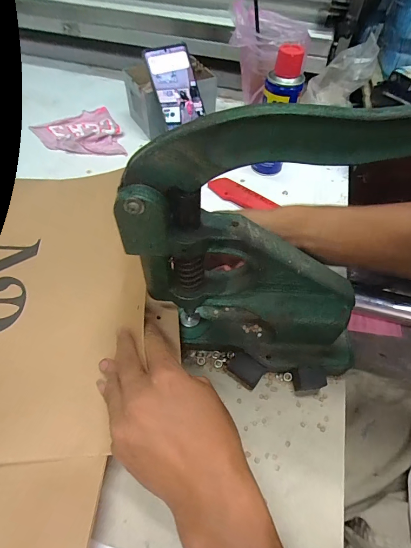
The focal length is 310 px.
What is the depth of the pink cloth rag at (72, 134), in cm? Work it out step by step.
Endpoints: (29, 128), (121, 129)
Real size ≈ 16.3 cm
Size in pixels = √((121 − 29)² + (129 − 128)²) = 92 px
Depth = focal length × real size ÷ size in pixels = 310 × 16.3 ÷ 92 = 54.9 cm
